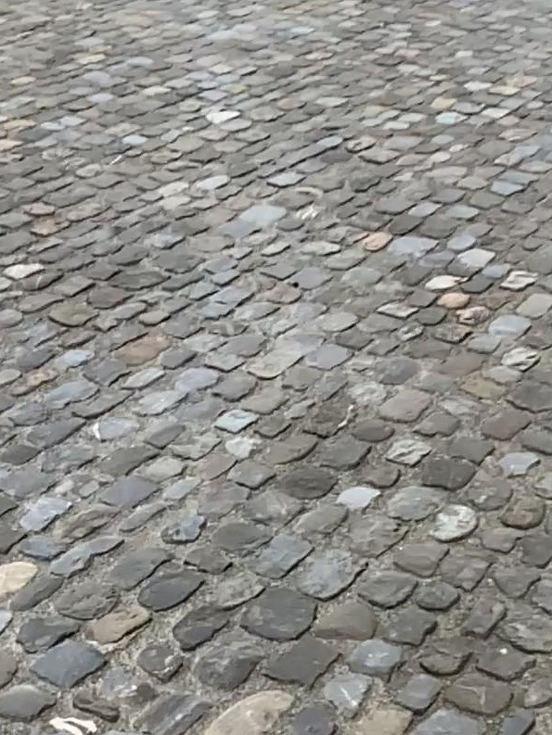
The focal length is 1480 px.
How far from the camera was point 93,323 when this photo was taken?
3.43 metres

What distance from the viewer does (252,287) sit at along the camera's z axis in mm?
3644

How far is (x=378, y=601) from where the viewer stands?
250 cm

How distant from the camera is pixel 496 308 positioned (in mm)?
3584

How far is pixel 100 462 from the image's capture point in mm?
2876

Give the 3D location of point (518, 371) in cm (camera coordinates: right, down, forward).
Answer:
(53, 1, 329)

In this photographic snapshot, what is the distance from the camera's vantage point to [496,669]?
92.3 inches

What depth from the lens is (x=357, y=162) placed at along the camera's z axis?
450cm

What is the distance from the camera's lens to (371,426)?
3038 mm

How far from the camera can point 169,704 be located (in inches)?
88.1
